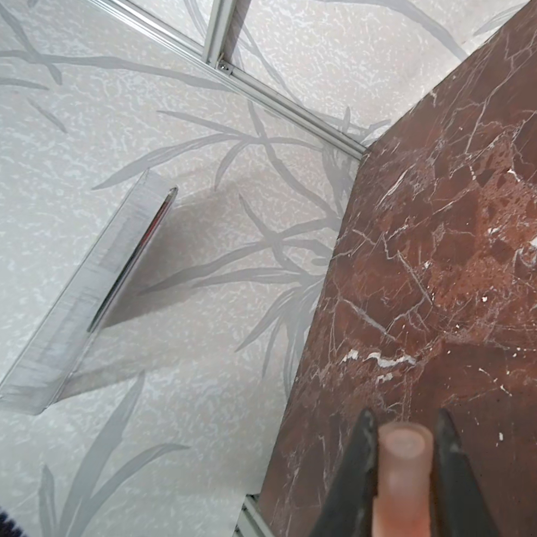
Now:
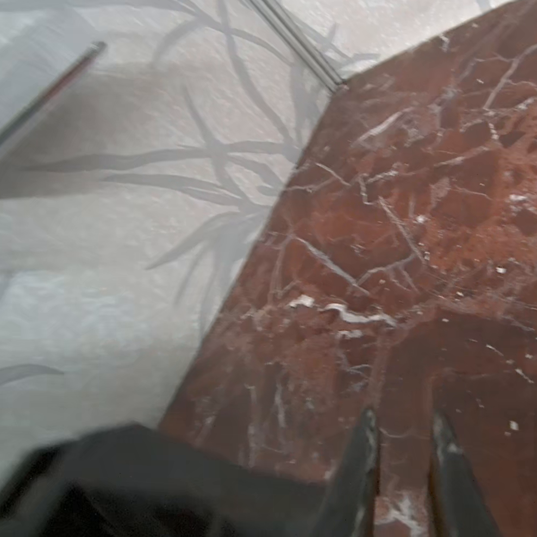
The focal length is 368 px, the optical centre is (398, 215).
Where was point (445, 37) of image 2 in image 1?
[434, 93]
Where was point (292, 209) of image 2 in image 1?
[339, 274]
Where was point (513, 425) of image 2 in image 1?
[501, 436]
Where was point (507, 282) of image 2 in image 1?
[489, 309]
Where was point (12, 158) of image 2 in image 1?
[132, 287]
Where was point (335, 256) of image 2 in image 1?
[370, 311]
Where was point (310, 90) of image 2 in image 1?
[341, 165]
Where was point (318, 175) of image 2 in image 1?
[354, 240]
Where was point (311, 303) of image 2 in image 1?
[357, 355]
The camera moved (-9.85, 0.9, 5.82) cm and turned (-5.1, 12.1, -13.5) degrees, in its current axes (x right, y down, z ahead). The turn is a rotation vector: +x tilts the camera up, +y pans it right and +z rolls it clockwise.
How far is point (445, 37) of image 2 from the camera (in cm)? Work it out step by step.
In image 1: (434, 93)
Lens distortion: small, but non-square pixels can throw off triangulation
Estimated depth ≈ 62.0 cm
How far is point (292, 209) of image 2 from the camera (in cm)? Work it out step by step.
In image 1: (339, 274)
Lens distortion: small
Without the rotation = (339, 274) rotated by (5.1, -12.1, 13.5) degrees = (248, 218)
Disparity in x = 248 − 292 = -44 px
Pixels from centre = 248 − 398 = -150 px
Depth = (focal length × move right − pixels from centre × move ahead) / disparity = (368 × (-9.85) − (-150) × 5.82) / (-44) = (-3624.8 − (-873)) / (-44) = -2751.8 / (-44) = 62.5 cm
